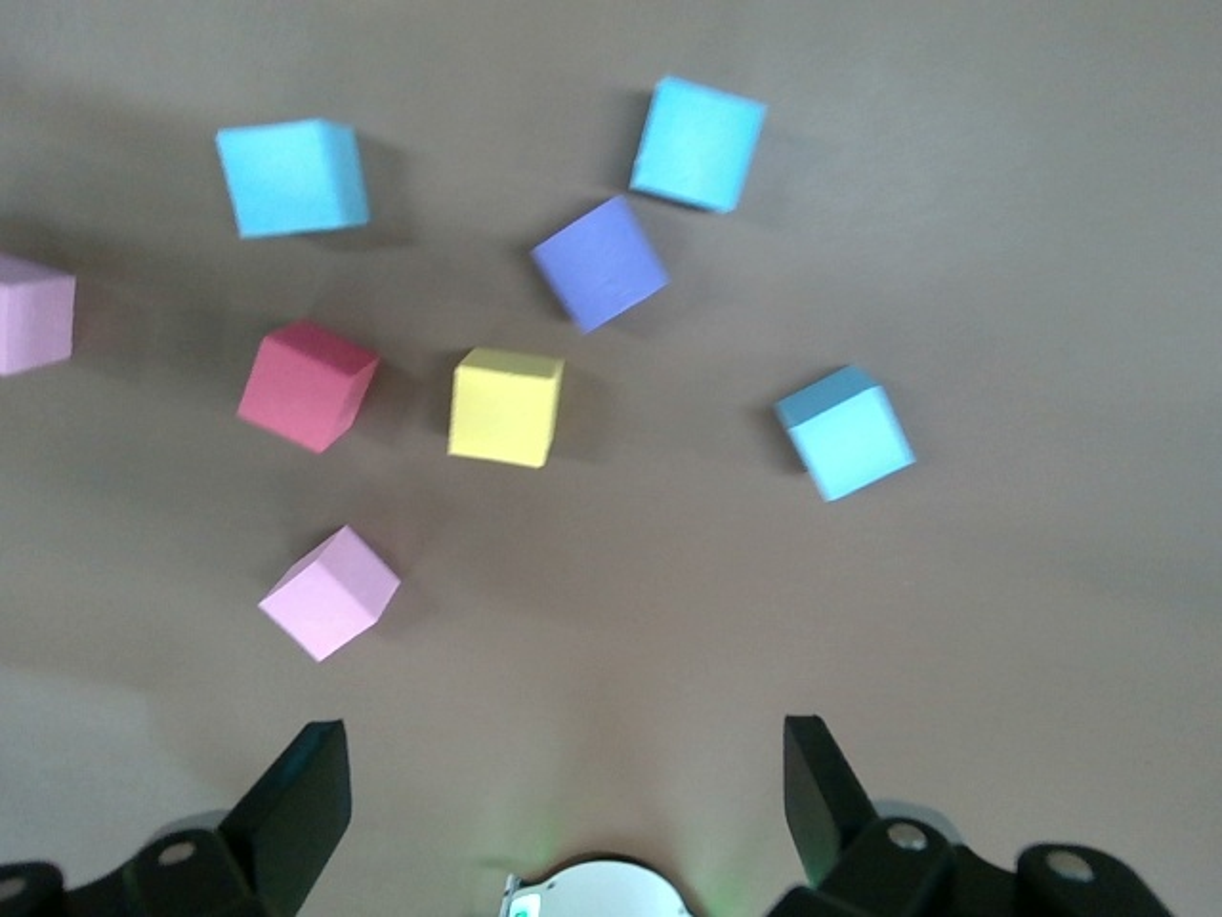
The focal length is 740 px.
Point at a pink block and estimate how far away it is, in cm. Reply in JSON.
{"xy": [333, 593], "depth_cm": 52.1}
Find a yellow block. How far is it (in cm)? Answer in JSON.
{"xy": [506, 392], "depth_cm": 47.3}
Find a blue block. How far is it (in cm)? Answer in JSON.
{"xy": [294, 180], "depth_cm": 43.2}
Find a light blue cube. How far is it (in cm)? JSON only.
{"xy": [842, 425], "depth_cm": 47.6}
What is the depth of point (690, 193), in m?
0.430
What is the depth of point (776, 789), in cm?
65.1
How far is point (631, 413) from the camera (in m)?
0.537
